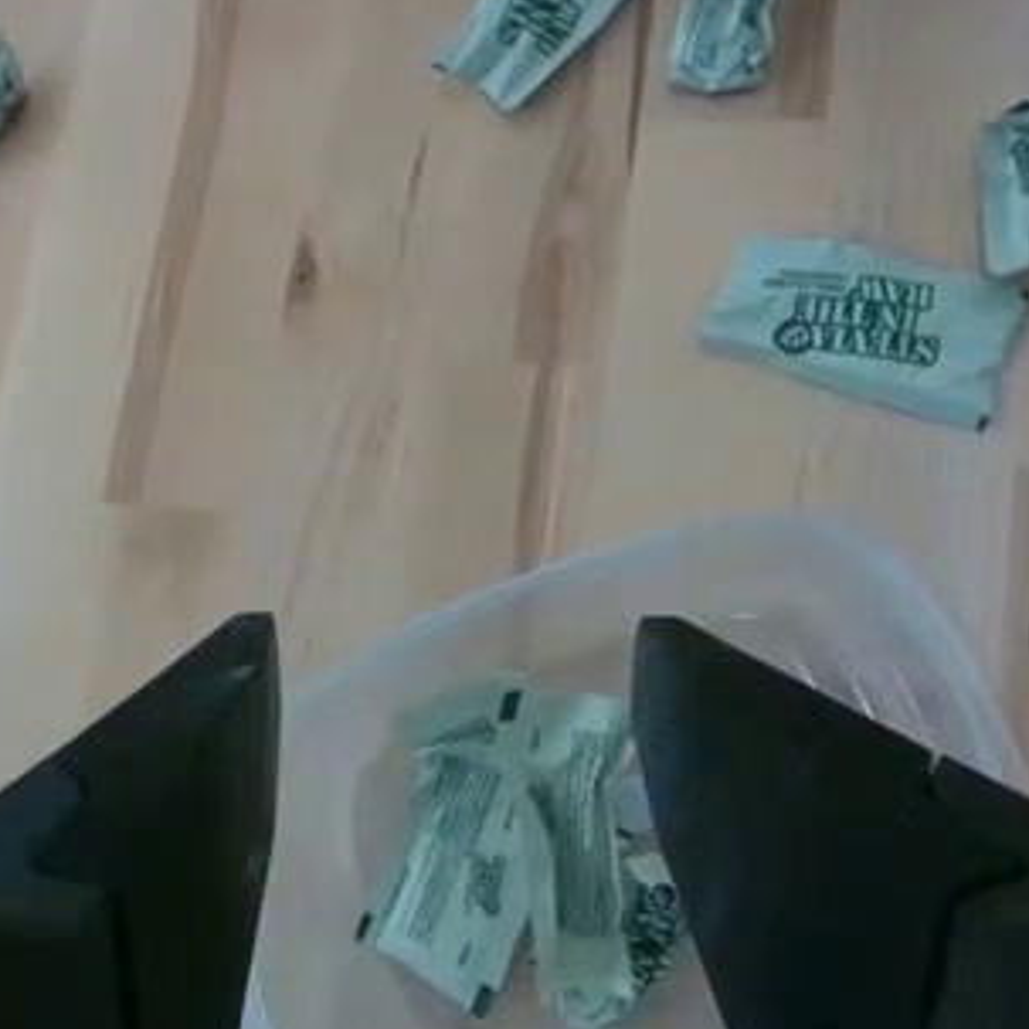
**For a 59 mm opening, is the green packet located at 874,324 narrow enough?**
Yes.

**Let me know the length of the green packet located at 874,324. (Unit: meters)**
Best guess, 0.060 m.

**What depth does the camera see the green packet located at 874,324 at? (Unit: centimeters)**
Close to 23.6 cm.

